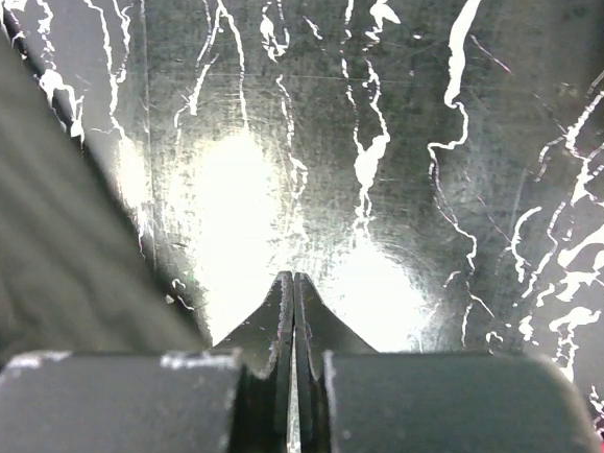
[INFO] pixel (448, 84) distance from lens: 19.4 centimeters
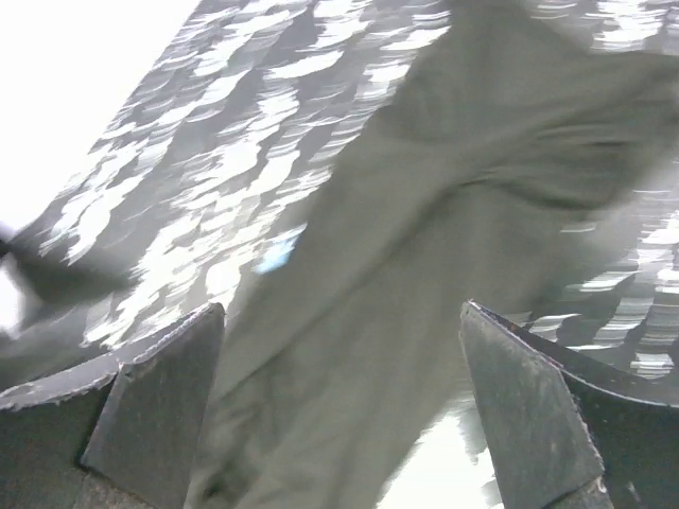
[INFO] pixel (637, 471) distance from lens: 6.1 centimeters
